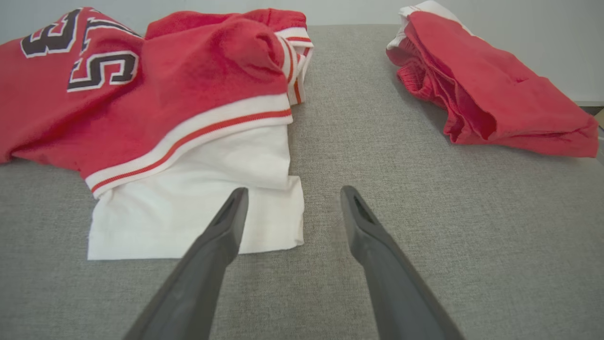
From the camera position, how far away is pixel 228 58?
114mm

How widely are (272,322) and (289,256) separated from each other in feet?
0.124

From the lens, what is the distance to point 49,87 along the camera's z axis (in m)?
0.169

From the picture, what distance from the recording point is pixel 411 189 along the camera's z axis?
0.554 ft

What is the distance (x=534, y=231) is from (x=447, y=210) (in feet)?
0.206

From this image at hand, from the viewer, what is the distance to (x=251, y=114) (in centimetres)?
13.1

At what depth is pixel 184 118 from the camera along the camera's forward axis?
131 mm

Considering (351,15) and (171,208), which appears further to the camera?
(351,15)

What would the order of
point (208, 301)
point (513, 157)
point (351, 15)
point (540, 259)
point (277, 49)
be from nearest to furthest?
point (208, 301) < point (277, 49) < point (540, 259) < point (513, 157) < point (351, 15)

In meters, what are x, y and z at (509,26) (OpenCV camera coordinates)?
(0.499, -0.387, 0.516)

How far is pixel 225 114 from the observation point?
13.0 cm

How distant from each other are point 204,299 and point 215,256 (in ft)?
0.046

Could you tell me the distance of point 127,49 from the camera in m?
0.153

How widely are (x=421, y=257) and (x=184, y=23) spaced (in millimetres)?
265

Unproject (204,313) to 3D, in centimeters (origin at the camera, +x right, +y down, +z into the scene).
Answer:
(-2.8, 3.7, 6.6)

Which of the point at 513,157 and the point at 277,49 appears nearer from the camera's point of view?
the point at 277,49

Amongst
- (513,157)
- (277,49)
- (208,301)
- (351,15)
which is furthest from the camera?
(351,15)

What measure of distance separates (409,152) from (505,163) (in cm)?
8.1

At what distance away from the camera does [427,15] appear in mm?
201

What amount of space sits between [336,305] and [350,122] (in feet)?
0.484

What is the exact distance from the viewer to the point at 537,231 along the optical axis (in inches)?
6.04

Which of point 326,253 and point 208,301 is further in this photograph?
point 326,253

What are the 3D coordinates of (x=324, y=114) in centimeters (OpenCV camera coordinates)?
(2.1, -6.6, 20.7)
